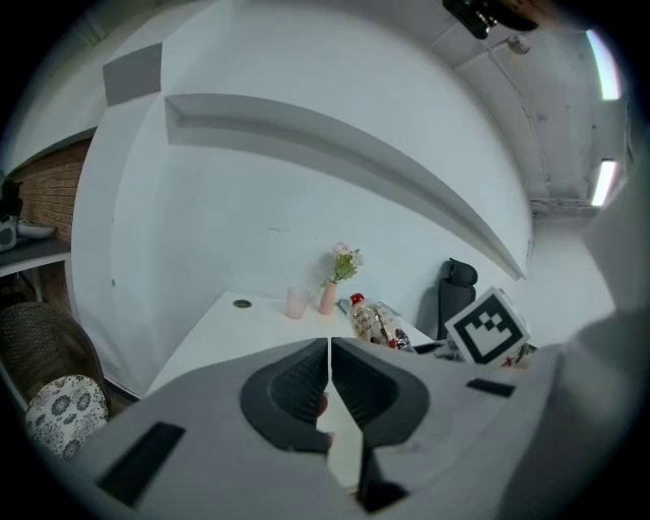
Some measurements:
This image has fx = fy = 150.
Prompt: hey which is further back, the table at pixel (223, 329) or the surface at (275, 125)
Response: The surface at (275, 125), I'd say.

Prompt: At what distance from the camera does the surface at (428, 200) appear? A rough figure will do.
Response: Close to 79 cm.

Prompt: Need depth of the surface at (409, 290) from the camera. A rough figure will do.
Response: 84 cm, roughly.

